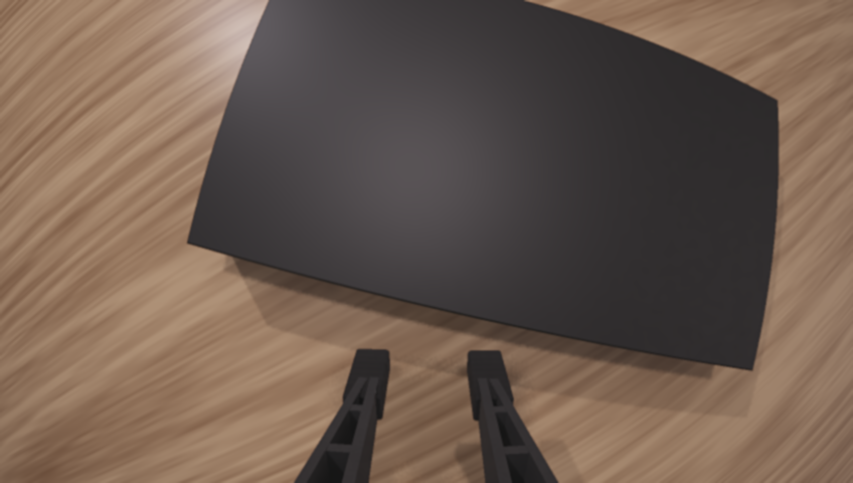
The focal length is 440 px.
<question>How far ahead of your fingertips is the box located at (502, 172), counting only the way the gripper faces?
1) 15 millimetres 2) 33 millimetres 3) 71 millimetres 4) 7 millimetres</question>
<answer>2) 33 millimetres</answer>
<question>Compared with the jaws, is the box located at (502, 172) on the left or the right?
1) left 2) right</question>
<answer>2) right</answer>
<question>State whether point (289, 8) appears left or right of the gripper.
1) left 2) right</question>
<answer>1) left</answer>
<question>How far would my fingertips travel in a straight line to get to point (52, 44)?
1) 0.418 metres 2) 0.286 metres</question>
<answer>2) 0.286 metres</answer>
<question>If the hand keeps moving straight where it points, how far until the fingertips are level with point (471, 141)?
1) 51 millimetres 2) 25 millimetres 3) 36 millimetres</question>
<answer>3) 36 millimetres</answer>
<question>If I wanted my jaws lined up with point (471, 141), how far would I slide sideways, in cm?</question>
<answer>right 1.4 centimetres</answer>
